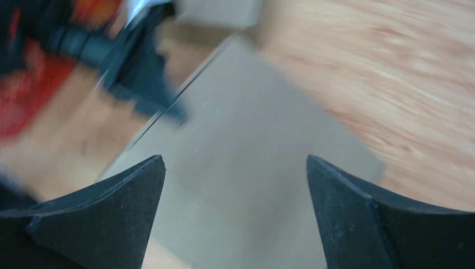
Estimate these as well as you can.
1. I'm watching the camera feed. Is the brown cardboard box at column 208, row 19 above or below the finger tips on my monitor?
above
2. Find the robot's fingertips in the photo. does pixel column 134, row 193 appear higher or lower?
lower
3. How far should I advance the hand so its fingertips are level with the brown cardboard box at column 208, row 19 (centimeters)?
33.1
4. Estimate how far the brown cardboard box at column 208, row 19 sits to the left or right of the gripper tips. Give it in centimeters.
4.1 left
